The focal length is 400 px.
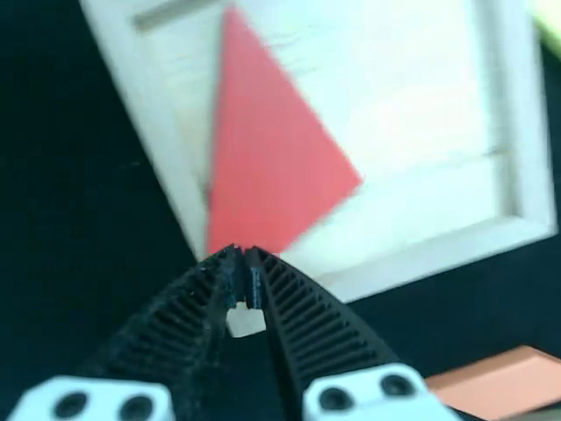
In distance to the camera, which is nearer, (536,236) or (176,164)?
(176,164)

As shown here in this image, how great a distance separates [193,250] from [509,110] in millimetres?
119

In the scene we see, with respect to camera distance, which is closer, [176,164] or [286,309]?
[286,309]

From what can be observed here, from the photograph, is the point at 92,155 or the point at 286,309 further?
the point at 92,155

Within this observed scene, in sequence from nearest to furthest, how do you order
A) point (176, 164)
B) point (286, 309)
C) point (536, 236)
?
point (286, 309), point (176, 164), point (536, 236)

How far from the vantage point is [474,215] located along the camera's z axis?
147mm

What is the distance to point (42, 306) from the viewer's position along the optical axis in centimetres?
14.2

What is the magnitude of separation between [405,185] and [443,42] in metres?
0.047

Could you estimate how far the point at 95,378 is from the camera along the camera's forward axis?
0.258ft

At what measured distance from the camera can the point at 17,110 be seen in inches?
4.84

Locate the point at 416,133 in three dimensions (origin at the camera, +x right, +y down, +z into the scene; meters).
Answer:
(0.046, -0.026, 0.136)

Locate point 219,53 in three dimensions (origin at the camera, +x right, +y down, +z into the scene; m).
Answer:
(-0.019, -0.049, 0.123)

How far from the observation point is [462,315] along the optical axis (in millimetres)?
159

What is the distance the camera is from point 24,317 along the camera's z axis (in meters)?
0.143

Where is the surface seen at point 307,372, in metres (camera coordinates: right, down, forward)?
(0.006, 0.033, 0.083)

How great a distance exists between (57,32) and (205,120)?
5.0cm

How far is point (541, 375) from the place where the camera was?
166 mm

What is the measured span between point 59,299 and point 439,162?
142 millimetres

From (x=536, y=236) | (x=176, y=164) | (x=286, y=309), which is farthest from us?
(x=536, y=236)

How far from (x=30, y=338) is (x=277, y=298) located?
10.1 cm

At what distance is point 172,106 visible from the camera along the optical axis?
0.411 feet

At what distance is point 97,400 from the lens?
2.83 inches
